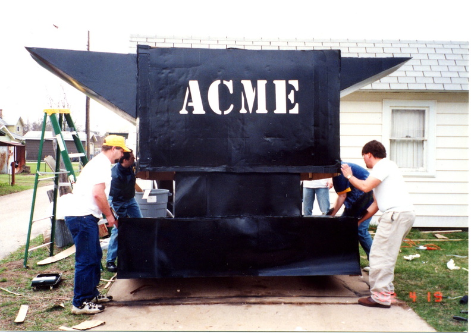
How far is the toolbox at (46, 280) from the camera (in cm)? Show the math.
Edges: (31, 281), (60, 281)
Real span ~ 36.0 cm
Span in the image = 60 - 31 = 29 px
Focal length ~ 380 px
Depth = focal length * real span / span in the image = 380 * 36.0 / 29 = 471.7 cm
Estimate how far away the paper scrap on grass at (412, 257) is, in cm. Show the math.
Edges: (403, 258), (420, 256)
Real span ~ 27.1 cm
Span in the image = sqrt((420 - 403)**2 + (258 - 256)**2) = 17 px
Depth = focal length * real span / span in the image = 380 * 27.1 / 17 = 605.8 cm
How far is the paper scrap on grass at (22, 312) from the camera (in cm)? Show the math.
Edges: (26, 304), (18, 323)
Real span ~ 20.5 cm
Span in the image = sqrt((26 - 18)**2 + (323 - 304)**2) = 21 px
Depth = focal length * real span / span in the image = 380 * 20.5 / 21 = 371.0 cm
